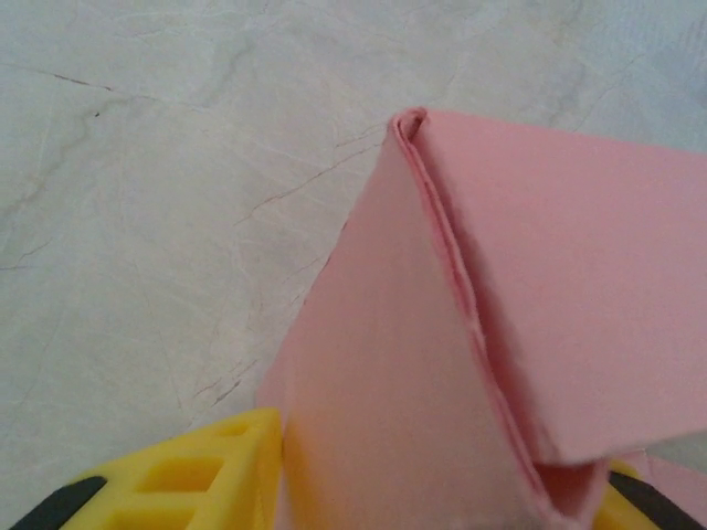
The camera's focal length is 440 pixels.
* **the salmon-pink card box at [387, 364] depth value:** 5.7 centimetres
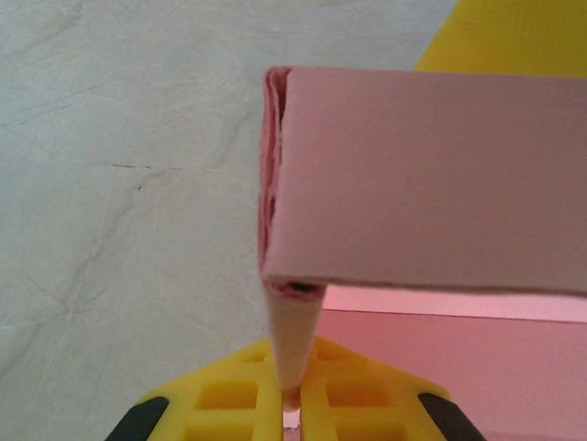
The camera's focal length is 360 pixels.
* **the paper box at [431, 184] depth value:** 4.6 centimetres
